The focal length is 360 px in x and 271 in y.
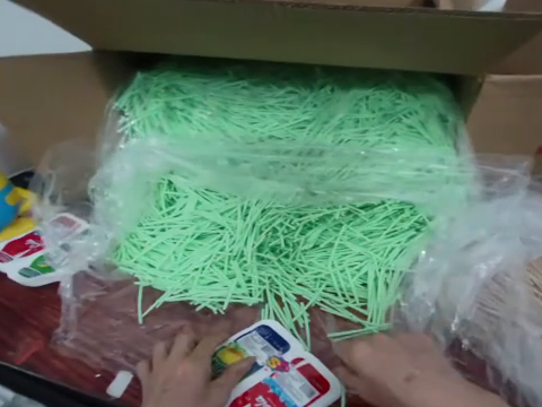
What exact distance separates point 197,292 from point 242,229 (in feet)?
0.393

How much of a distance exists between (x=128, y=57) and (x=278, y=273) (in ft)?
1.473

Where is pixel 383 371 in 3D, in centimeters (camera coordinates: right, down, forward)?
(8.7, 17.3, 25.4)

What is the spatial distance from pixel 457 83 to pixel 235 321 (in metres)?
0.549

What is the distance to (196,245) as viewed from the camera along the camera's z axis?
0.478 meters

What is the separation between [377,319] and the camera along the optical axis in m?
0.412

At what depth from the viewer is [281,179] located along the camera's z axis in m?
0.494

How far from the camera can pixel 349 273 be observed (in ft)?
1.498

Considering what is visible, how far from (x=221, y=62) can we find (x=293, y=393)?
23.62 inches

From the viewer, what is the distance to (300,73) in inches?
22.79

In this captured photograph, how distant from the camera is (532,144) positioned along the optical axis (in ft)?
1.747

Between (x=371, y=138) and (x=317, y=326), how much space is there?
353mm

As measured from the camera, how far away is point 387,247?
1.525 feet

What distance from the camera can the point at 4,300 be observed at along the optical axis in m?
0.482

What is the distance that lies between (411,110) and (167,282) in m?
0.475

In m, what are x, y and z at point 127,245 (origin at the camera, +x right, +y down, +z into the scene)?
(-0.195, 0.078, 0.501)

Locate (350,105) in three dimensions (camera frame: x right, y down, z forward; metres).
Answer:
(0.120, -0.192, 0.537)

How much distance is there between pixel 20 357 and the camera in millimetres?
405
